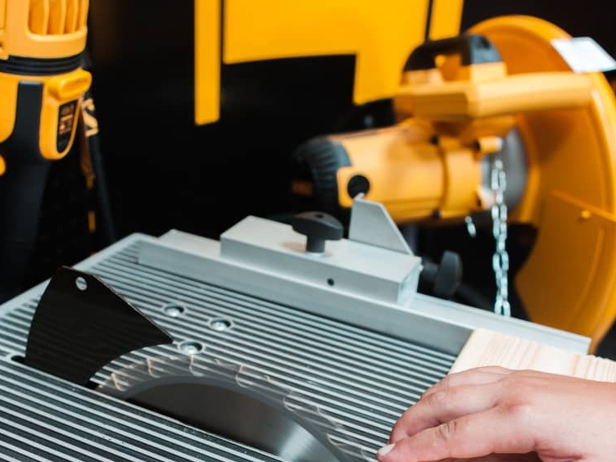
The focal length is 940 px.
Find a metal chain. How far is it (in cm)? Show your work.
Position in the image: (500, 236)
Edges: (496, 157), (502, 314)
Size in the image = sqrt((502 - 496)^2 + (314 - 157)^2) = 157 px
Real size ≈ 14.9 cm
Distance = focal length * real size / size in the image = 940 * 14.9 / 157 = 89.2 cm
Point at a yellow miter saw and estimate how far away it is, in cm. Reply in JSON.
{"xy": [505, 166], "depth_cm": 93.8}
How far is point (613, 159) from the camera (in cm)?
85.1
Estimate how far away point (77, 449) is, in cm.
57.6
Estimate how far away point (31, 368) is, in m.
0.65
